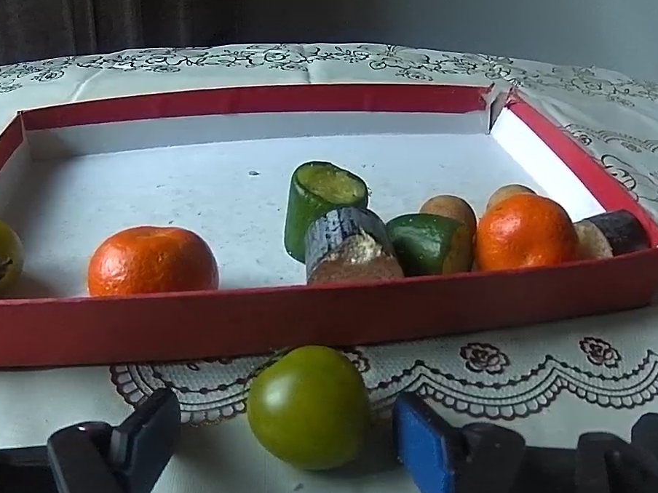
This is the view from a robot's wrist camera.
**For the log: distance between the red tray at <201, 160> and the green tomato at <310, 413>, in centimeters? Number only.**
20

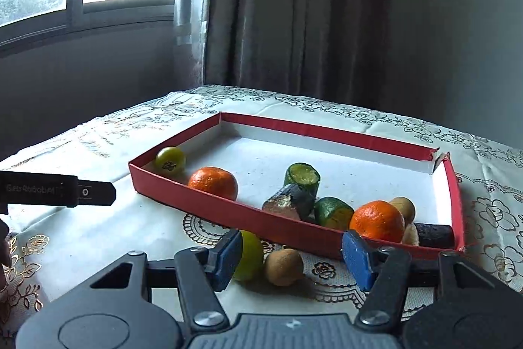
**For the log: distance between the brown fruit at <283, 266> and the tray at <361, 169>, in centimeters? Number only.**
20

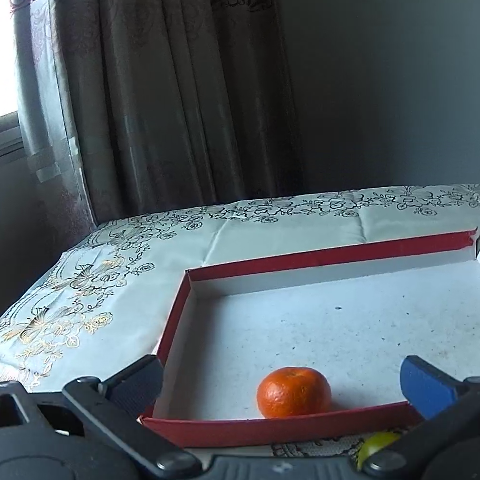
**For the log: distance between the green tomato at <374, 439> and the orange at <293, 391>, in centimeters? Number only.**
5

